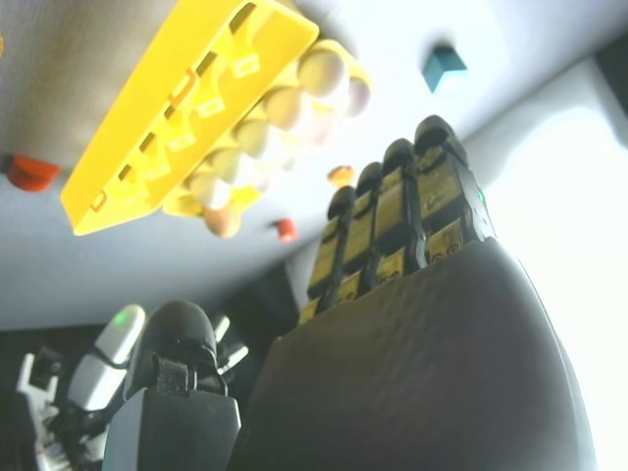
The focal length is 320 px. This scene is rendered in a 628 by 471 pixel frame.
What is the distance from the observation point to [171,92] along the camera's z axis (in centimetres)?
19.3

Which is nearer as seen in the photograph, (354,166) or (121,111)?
(121,111)

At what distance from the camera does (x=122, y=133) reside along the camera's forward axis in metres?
0.22

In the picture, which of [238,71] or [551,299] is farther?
[551,299]

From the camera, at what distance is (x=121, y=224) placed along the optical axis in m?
0.39

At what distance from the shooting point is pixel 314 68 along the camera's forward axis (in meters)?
0.23

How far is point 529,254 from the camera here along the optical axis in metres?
0.58

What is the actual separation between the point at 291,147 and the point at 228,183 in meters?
0.07

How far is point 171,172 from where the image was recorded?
294mm

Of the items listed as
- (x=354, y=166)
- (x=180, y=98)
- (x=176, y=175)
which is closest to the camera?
(x=180, y=98)

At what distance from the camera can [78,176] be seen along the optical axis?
0.844 ft

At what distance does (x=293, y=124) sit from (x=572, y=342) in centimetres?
55.3

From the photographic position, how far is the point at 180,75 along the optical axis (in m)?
0.18

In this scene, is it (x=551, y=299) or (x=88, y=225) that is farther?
(x=551, y=299)

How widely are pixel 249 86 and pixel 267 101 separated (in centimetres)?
1.9

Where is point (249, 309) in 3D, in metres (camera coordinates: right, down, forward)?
(-0.244, 0.192, 0.937)

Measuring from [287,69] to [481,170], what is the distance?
52.0 centimetres

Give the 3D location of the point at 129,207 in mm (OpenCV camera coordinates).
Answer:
(-187, -34, 292)

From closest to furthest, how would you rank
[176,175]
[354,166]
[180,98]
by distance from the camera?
[180,98], [176,175], [354,166]

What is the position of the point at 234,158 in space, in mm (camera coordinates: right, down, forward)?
(-87, -76, 282)

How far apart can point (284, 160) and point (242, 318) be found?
731mm

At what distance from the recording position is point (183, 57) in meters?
0.18

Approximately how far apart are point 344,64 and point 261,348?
849mm
